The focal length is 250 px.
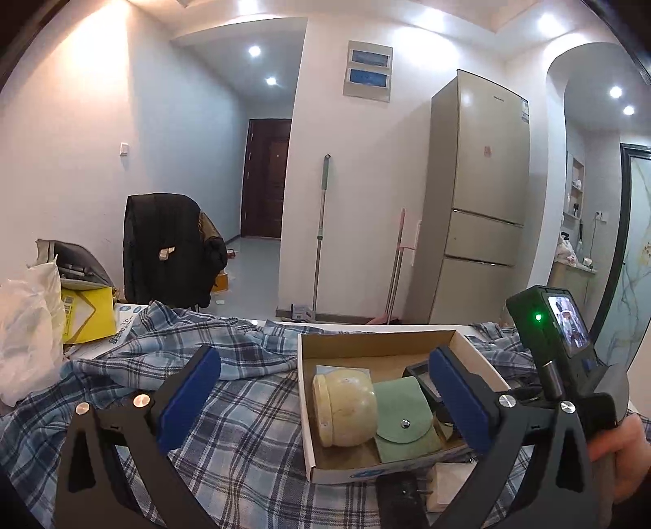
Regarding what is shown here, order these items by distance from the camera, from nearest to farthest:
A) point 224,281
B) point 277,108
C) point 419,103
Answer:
point 419,103
point 224,281
point 277,108

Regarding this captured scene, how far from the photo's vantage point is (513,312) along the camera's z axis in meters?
0.137

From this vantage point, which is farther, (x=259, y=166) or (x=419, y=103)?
(x=259, y=166)

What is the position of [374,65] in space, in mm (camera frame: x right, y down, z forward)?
(346, -1462, 1269)

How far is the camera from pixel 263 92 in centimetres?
302.9

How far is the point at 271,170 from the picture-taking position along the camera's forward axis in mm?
3931

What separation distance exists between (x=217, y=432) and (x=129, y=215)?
138.7 cm

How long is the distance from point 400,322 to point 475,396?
1.861 meters

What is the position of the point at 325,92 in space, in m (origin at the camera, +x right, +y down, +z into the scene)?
(0.002, -1.229, 1.363)

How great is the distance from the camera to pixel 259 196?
13.393ft

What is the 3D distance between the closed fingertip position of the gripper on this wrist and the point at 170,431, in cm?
9.0

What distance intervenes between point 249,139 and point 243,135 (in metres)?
0.163

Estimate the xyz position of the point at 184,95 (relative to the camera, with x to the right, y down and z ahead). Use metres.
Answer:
(-1.432, -1.821, 1.736)

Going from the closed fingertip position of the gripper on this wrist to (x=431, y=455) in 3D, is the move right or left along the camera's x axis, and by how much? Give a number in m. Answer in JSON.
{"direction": "right", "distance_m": 0.087}

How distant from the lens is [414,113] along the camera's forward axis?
54.30 inches

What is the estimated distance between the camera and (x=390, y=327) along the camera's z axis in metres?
0.438

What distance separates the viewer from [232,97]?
2.821 meters

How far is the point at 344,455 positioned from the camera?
18.5 cm

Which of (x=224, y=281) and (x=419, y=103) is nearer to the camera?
(x=419, y=103)

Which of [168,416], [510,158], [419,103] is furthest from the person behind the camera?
[419,103]

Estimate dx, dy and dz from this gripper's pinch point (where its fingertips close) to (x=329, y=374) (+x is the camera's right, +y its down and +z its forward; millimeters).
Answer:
(4, 51, 72)

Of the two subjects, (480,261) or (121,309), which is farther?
(480,261)

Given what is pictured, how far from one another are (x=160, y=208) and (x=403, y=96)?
169.8 cm

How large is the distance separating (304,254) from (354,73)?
4.476ft

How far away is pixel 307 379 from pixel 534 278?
5.820ft

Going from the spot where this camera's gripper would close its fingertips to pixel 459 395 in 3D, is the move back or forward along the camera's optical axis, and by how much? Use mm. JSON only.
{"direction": "back", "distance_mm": 56}

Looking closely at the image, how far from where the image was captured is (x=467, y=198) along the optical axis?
1097mm
